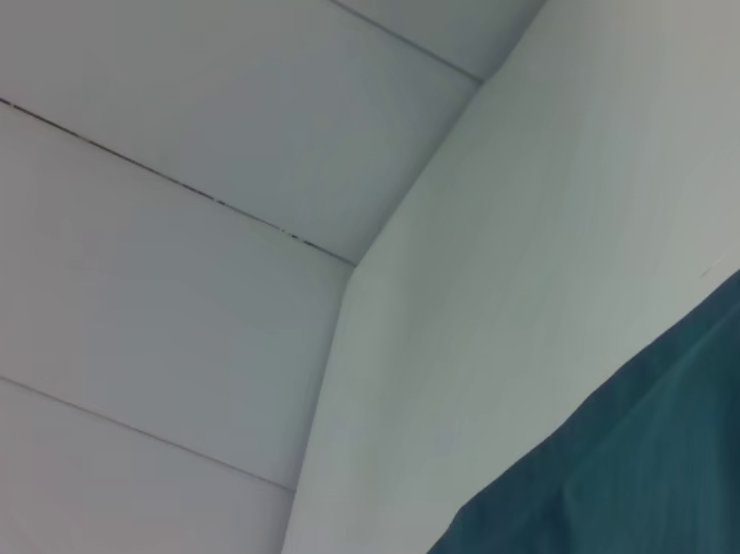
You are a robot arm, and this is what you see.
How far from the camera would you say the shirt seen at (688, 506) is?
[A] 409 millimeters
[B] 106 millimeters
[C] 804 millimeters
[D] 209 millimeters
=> [A]
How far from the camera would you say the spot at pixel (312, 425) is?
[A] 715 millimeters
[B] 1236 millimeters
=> [B]
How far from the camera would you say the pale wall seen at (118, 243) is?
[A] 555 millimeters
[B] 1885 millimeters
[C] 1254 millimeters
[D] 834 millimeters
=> [C]
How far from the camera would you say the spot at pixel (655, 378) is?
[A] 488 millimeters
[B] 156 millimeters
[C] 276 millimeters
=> [A]
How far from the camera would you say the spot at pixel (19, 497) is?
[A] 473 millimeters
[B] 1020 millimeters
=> [B]
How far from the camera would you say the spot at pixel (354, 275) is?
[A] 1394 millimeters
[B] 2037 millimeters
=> [A]
